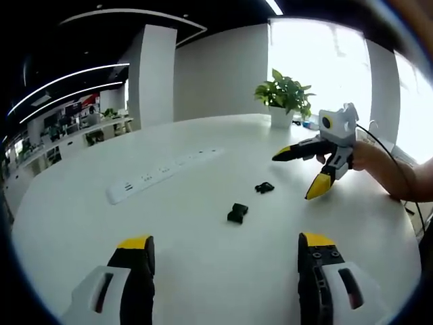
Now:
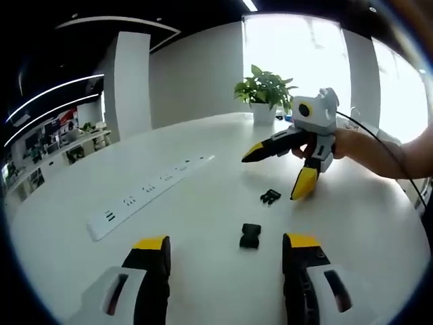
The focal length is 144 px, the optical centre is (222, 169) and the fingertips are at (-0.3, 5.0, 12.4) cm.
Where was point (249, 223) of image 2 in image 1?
[241, 204]
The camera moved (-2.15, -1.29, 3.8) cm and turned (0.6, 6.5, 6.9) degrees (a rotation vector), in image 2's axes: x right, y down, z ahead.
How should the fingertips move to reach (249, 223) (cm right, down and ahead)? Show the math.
Match in image 1: (241, 204)
Lens distortion: too large to triangulate
Depth ≈ 14.5 cm
Right of the camera ≈ 2.9 cm
Down from the camera ≈ 5.8 cm
Offset = (right, down, depth) - fingertips = (2.9, 5.8, 14.5) - (-0.3, 5.0, 12.4) = (3.2, 0.8, 2.1) cm
Is that point where the fingertips would close? no
